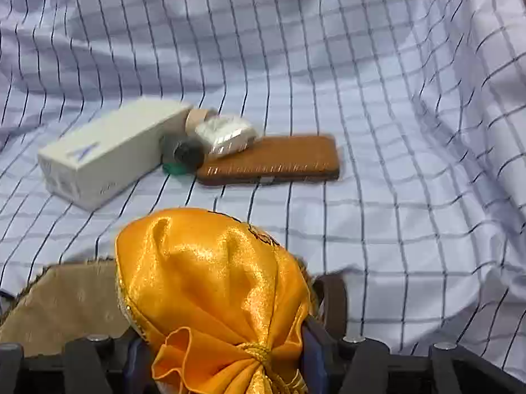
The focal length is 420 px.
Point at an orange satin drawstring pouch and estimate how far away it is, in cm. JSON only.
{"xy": [218, 292], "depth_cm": 10.8}
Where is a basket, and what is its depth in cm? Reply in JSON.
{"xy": [66, 303], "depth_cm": 35.5}
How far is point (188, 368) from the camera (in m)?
0.096
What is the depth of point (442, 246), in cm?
33.3
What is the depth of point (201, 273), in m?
0.110
